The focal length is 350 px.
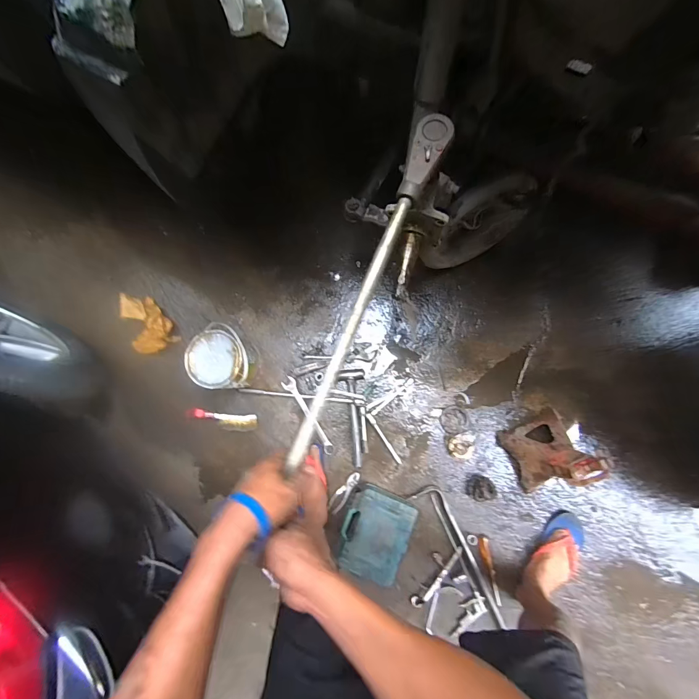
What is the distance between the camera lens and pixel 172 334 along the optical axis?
116.4 cm

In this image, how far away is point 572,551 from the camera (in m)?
0.97

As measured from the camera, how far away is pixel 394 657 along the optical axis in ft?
1.07

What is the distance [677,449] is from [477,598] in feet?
2.41

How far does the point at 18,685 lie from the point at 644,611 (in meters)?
1.36

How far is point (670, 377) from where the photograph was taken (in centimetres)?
105.5

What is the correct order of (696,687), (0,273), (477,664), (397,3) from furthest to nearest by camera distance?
(0,273)
(696,687)
(397,3)
(477,664)

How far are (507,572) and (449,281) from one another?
34.74 inches

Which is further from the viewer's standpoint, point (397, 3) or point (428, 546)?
point (428, 546)

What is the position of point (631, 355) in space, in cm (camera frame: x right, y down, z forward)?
(86.8, 2.0, 107.6)

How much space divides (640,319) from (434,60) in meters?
0.99

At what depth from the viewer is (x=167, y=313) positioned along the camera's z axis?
1198 mm

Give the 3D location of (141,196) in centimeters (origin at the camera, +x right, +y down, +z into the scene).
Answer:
(-66.9, -49.4, 112.4)

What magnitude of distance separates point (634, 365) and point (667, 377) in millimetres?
93

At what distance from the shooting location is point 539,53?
22.20 inches

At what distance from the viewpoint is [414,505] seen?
1052mm

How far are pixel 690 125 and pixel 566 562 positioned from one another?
1.03 meters

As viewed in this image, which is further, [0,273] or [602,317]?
[0,273]

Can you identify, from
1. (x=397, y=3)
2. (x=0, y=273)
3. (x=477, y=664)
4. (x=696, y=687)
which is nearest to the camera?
(x=477, y=664)

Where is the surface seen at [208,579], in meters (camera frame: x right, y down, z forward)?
(-0.131, 0.214, 0.326)

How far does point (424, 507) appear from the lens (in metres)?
1.05

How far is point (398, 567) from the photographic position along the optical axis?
100.7 centimetres
